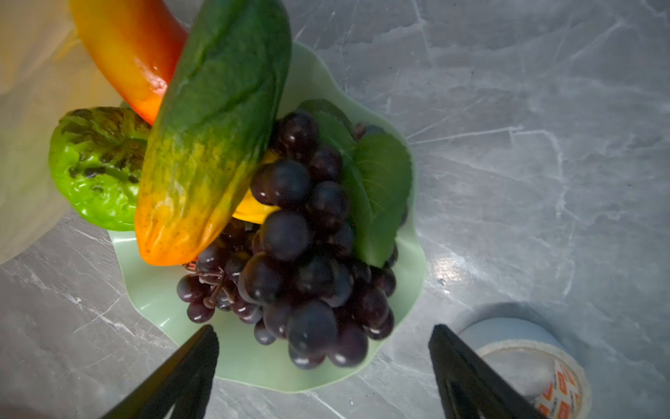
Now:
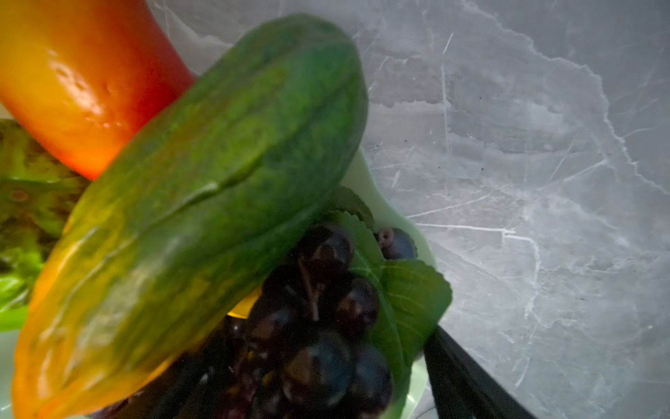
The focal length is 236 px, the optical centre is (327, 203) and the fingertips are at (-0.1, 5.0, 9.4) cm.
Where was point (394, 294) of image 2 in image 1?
[360, 161]
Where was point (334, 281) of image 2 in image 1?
[304, 148]
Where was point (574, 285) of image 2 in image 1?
[613, 171]
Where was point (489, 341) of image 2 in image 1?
[520, 248]
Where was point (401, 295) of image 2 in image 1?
[364, 160]
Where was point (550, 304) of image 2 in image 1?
[586, 198]
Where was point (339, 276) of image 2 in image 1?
[306, 143]
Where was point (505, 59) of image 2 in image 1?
out of view
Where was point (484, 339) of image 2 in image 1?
[513, 246]
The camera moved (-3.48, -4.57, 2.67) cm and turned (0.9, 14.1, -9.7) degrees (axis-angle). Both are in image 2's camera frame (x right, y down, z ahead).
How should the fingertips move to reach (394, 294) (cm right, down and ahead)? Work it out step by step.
In image 1: (360, 161)
Lens distortion: small
With the camera's turn undone = (360, 161) rotated by (-0.9, -14.1, 9.7) degrees = (308, 166)
Parallax in y = 166 − 294 = -128 px
Pixels from centre = 166 − 203 = -37 px
Depth = (focal length × move down − pixels from centre × move ahead) ÷ parallax = (236 × (-4.57) − (-37) × 2.67) ÷ (-128) = (-1078.52 − (-98.79)) ÷ (-128) = -979.73 ÷ (-128) = 7.7 cm
Right of the camera ≈ 2.2 cm
Down from the camera ≈ 2.8 cm
From the fingertips = (right, down, depth) − fingertips = (2.2, 2.8, 7.7) − (-0.1, 5.0, 9.4) = (2.3, -2.2, -1.7) cm
Would the fingertips close on that exact spot? no
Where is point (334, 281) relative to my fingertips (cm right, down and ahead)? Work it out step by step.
In image 1: (304, 148)
Lens distortion: small
With the camera's turn undone = (304, 148) rotated by (-0.9, -14.1, 9.7) degrees = (253, 141)
Parallax in y = 141 − 281 = -140 px
Pixels from centre = 141 − 203 = -62 px
Depth = (focal length × move down − pixels from centre × move ahead) ÷ parallax = (236 × (-4.57) − (-62) × 2.67) ÷ (-140) = (-1078.52 − (-165.54)) ÷ (-140) = -912.98 ÷ (-140) = 6.5 cm
Right of the camera ≈ 0.2 cm
Down from the camera ≈ 2.0 cm
From the fingertips = (right, down, depth) − fingertips = (0.2, 2.0, 6.5) − (-0.1, 5.0, 9.4) = (0.3, -3.0, -2.9) cm
Would the fingertips close on that exact spot? no
